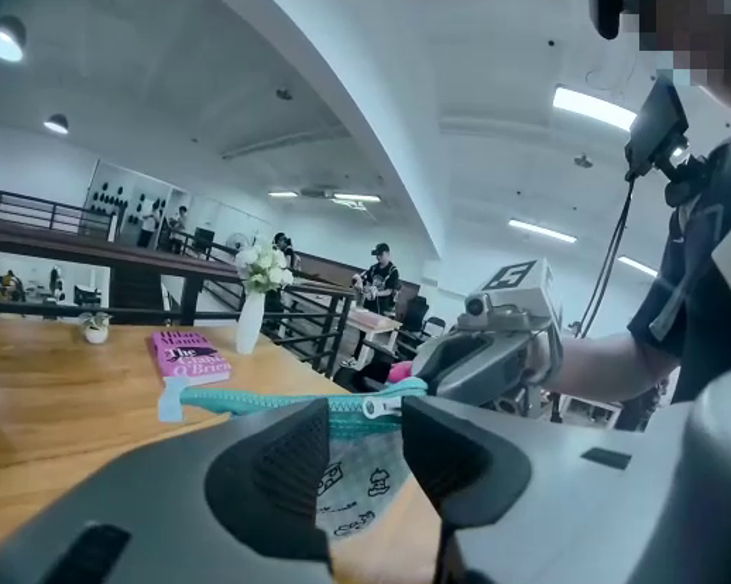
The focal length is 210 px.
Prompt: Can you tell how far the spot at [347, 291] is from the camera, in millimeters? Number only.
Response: 1773

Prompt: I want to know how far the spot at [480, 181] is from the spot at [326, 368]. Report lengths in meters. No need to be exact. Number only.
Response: 3.77

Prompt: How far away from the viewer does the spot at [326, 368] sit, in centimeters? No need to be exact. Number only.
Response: 185

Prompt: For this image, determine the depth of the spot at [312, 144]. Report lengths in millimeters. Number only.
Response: 3394

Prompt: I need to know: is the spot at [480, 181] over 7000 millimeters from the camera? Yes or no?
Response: no

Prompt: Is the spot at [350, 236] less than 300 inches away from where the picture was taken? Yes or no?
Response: yes

